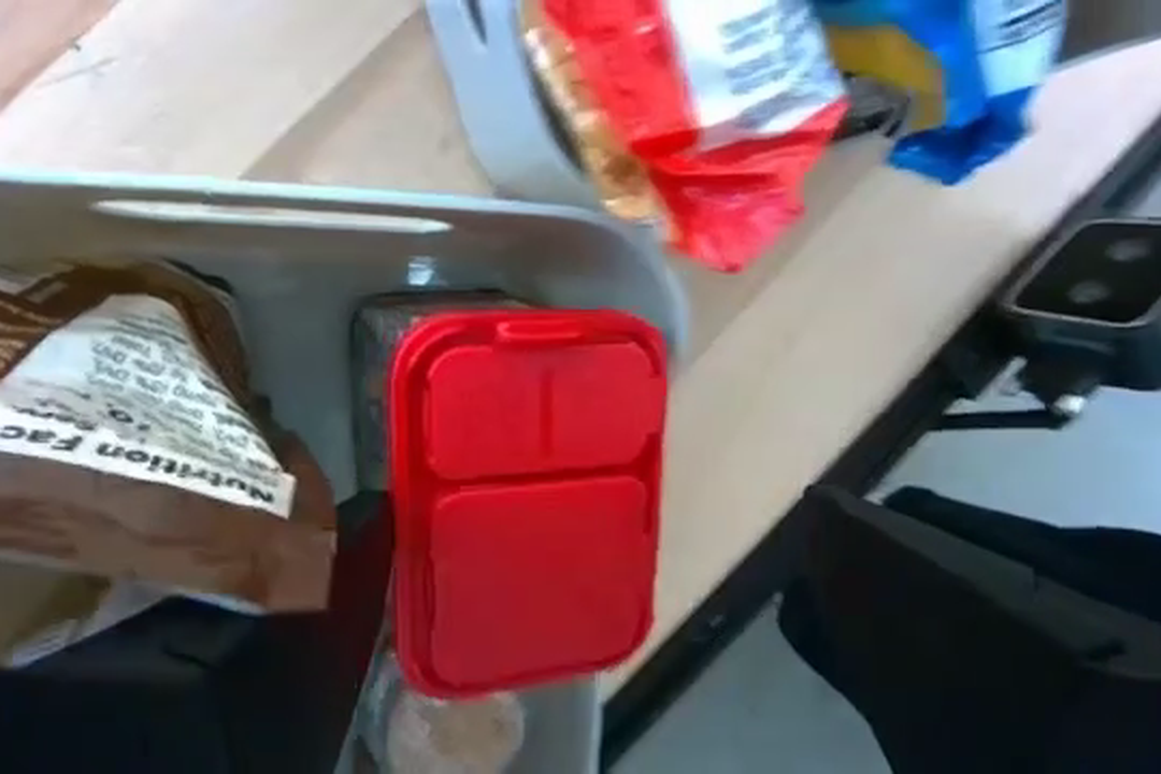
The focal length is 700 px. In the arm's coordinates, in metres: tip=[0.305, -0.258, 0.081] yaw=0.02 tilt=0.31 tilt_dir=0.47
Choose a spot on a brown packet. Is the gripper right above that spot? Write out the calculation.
Brown packet: at (95, 411)
Spot straight below the gripper: (595, 511)
Offset right in the picture ≈ -0.068 m
Offset up in the picture ≈ 0.021 m
Picture right, in the arm's axes = (cos(yaw), sin(yaw)) = (cos(0.02), sin(0.02)) = (1.000, 0.020)
Picture up, in the arm's axes = (-sin(yaw), cos(yaw)) = (-0.020, 1.000)
Move = offset right × picture right + offset up × picture up = -0.068 × (1.000, 0.020) + 0.021 × (-0.020, 1.000) = (-0.068, 0.020) m
New position = tip + move = (0.305, -0.258) + (-0.068, 0.020) = (0.237, -0.238) m
Distance to move = √((-0.068)² + 0.020²) = 0.071 m
Lined up (within 0.02 m)? 0.071 ≥ 0.02, so no
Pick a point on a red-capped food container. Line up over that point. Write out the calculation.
Red-capped food container: at (525, 385)
Spot straight below the gripper: (595, 511)
Offset right in the picture ≈ -0.011 m
Offset up in the picture ≈ 0.020 m
Picture right, in the arm's axes = (cos(yaw), sin(yaw)) = (cos(0.02), sin(0.02)) = (1.000, 0.020)
Picture up, in the arm's axes = (-sin(yaw), cos(yaw)) = (-0.020, 1.000)
Move = offset right × picture right + offset up × picture up = -0.011 × (1.000, 0.020) + 0.020 × (-0.020, 1.000) = (-0.011, 0.020) m
New position = tip + move = (0.305, -0.258) + (-0.011, 0.020) = (0.294, -0.238) m
Distance to move = √((-0.011)² + 0.020²) = 0.023 m
Lined up to begin with (within 0.02 m)? 0.023 ≥ 0.02, so no
